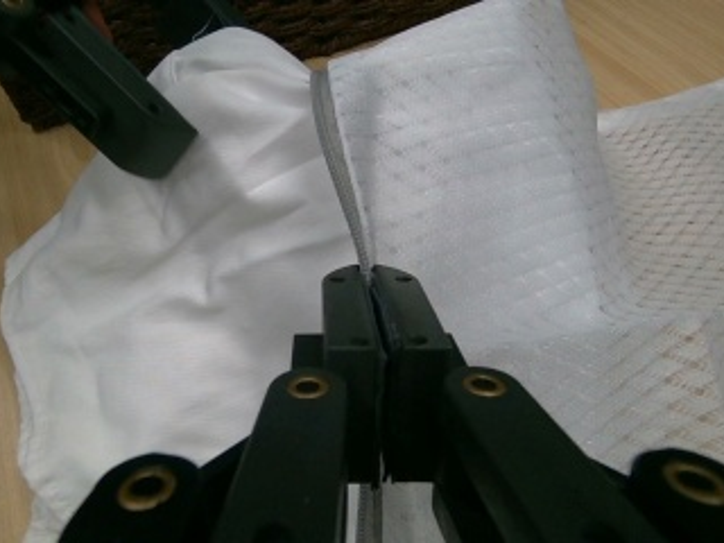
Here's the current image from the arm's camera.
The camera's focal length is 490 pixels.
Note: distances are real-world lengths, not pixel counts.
[request] Work out how far the spot at pixel (505, 116) is from the spot at pixel (211, 394).
[reply] 0.155m
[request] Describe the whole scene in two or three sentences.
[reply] A dark gripper with brass-coloured fittings is closed on a grey strip running along white fabric. Smooth, wrinkled white cloth lies on the left and white netting on the right, all on a light wooden surface. Part of another dark mechanical arm and a brown woven object are visible near the top.
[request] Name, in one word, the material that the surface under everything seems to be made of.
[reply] Wood.
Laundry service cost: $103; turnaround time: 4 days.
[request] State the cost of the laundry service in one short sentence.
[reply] The laundry service costs $103.
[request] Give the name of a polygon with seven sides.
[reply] A heptagon.
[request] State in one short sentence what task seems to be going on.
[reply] The gripper seems to be handling the grey zip or trim of a white mesh item.
[request] Please determine how far apart the spot at pixel (286, 392) and the point at (173, 295) are.
[reply] 0.169m
